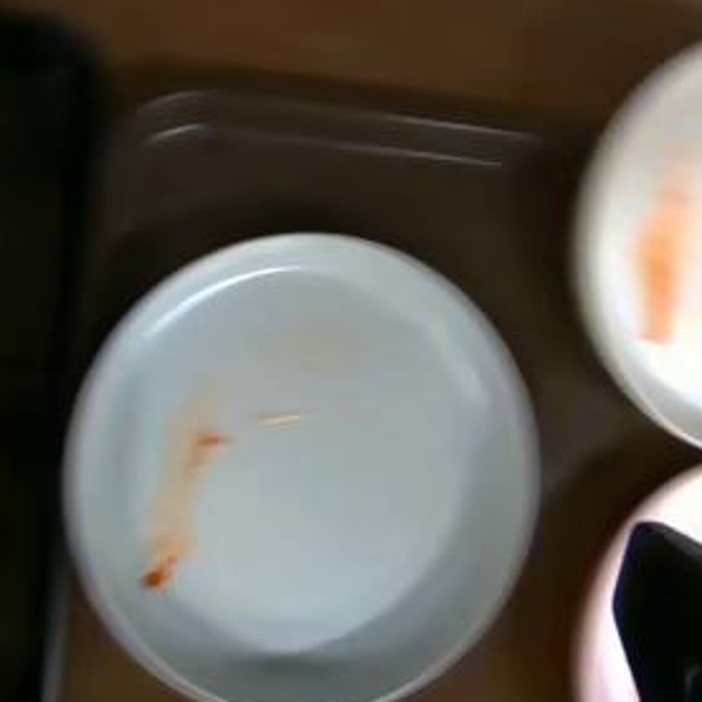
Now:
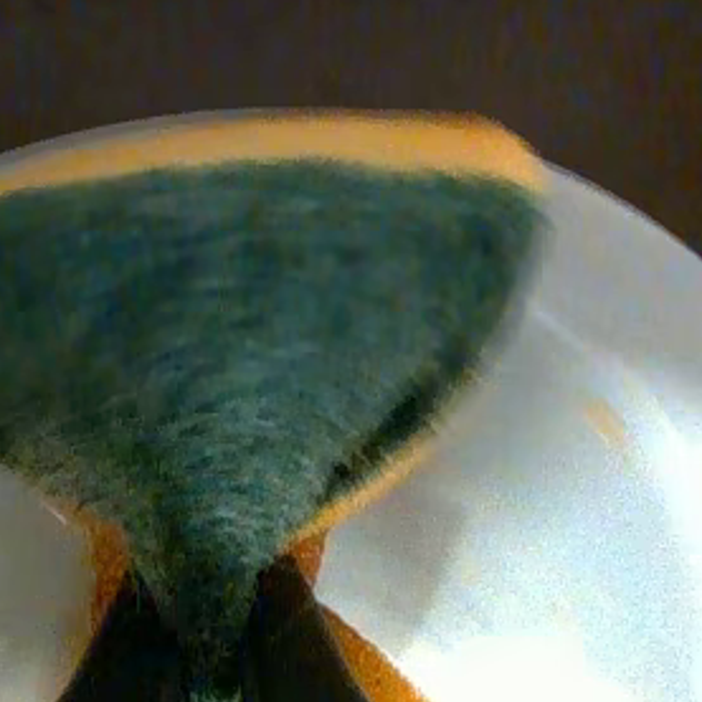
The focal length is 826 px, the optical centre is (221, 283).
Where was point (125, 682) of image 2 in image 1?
on the gripper
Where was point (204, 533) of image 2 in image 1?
moved
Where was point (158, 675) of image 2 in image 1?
on the gripper
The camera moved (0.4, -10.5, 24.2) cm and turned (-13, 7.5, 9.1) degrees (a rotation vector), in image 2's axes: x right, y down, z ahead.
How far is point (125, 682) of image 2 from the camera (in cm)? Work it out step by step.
Match in image 1: it moves with the camera, so can't triangulate
Depth ≈ 6.2 cm
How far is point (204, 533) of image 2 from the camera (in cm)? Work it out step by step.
Match in image 1: it moved, so can't triangulate
Depth ≈ 7.9 cm
